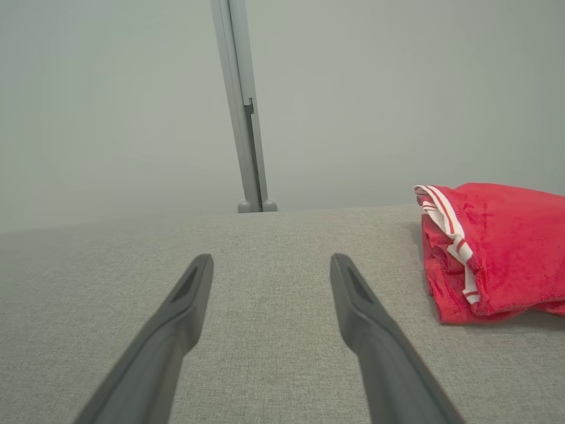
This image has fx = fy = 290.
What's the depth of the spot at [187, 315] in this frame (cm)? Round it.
8 centimeters
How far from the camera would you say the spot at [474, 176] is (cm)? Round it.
75 centimeters
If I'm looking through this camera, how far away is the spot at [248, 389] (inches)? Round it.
8 inches
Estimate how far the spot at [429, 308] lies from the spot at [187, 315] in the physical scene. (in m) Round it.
0.26 meters
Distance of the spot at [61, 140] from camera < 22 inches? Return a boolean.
False
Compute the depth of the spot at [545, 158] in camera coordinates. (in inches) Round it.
29 inches
